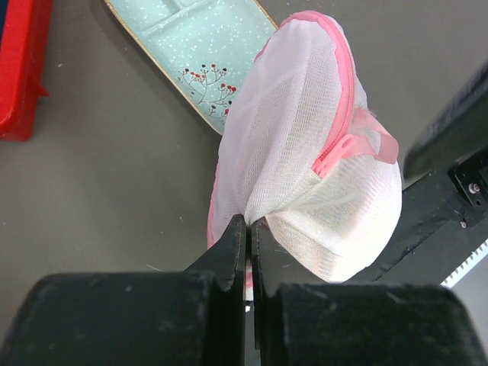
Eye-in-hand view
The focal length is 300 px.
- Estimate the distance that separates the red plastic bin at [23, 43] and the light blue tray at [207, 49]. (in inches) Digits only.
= 6.5
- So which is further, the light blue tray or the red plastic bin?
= light blue tray
